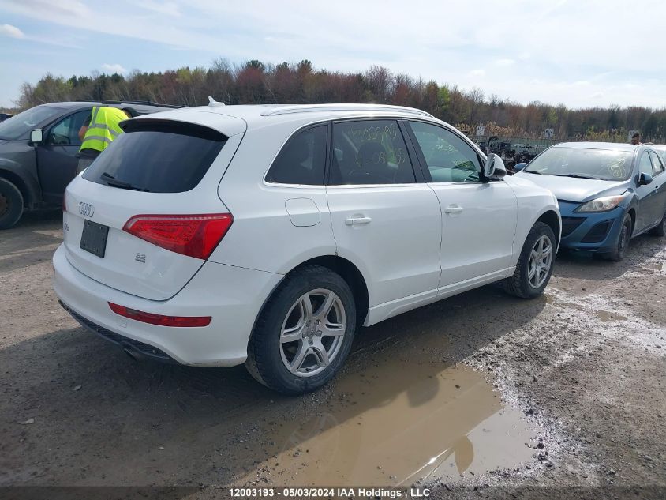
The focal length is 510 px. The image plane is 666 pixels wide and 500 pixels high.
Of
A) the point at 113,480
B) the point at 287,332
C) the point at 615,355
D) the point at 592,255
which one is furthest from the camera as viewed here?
the point at 592,255

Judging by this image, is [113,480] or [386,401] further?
[386,401]

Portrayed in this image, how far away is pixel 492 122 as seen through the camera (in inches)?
2694

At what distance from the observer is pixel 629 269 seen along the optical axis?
23.0 ft

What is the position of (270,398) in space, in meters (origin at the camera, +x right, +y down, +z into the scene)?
(-0.40, 0.95, 3.29)

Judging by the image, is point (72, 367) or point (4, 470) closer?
point (4, 470)

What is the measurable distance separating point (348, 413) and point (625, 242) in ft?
20.2

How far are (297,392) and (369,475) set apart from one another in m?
0.77

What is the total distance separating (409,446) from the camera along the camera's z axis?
2.91 m

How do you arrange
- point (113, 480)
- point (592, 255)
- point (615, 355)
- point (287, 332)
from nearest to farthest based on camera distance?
1. point (113, 480)
2. point (287, 332)
3. point (615, 355)
4. point (592, 255)

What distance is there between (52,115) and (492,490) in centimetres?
786

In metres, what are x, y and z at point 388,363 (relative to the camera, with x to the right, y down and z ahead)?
(0.42, 0.86, 3.87)

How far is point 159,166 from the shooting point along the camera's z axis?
118 inches

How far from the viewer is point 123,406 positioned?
311 centimetres

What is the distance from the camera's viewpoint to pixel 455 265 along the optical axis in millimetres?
4195

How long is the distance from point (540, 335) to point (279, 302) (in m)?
2.69

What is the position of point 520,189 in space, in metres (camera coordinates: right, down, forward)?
(1.80, -0.58, 4.92)

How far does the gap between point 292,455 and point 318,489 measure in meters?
0.28

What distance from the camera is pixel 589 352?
4.22m

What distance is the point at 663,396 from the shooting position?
3.57m

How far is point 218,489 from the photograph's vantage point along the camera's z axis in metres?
2.48

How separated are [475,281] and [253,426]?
2.40m

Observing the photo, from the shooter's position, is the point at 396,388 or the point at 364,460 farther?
the point at 396,388
